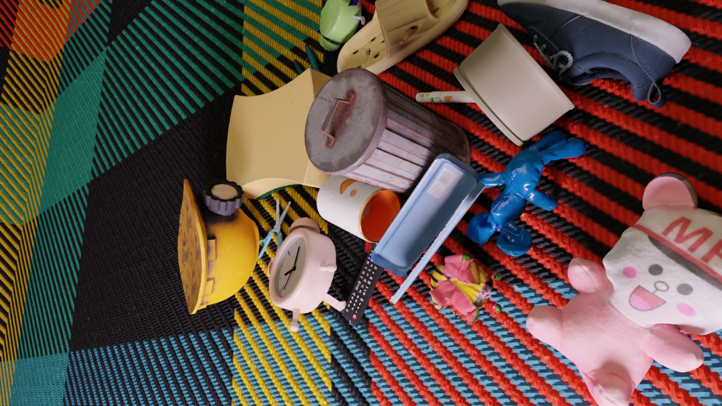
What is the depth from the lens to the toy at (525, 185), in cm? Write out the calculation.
Edge pixels: (560, 130), (498, 247)
Real span parallel to the image plane ≈ 15.5 cm
Span in pixels = √((560 − 498)² + (247 − 130)²) = 132 px
Focal length ≈ 520 px
Distance from the camera = focal length × real span ÷ span in pixels = 520 × 15.5 ÷ 132 = 61.1 cm
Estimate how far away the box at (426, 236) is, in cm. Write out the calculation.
Edge pixels: (480, 182), (391, 302)
Real span parallel to the image plane ≈ 18.9 cm
Span in pixels = √((480 − 391)² + (302 − 182)²) = 149 px
Distance from the camera = focal length × real span ÷ span in pixels = 520 × 18.9 ÷ 149 = 66.0 cm
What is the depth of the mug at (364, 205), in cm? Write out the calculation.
Edge pixels: (321, 185), (391, 222)
Real span parallel to the image plane ≈ 11.9 cm
Span in pixels = √((391 − 321)² + (222 − 185)²) = 79 px
Distance from the camera = focal length × real span ÷ span in pixels = 520 × 11.9 ÷ 79 = 78.3 cm
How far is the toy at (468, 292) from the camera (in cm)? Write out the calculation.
Edge pixels: (433, 270), (488, 299)
Real span parallel to the image plane ≈ 7.8 cm
Span in pixels = √((488 − 433)² + (299 − 270)²) = 62 px
Distance from the camera = focal length × real span ÷ span in pixels = 520 × 7.8 ÷ 62 = 65.4 cm
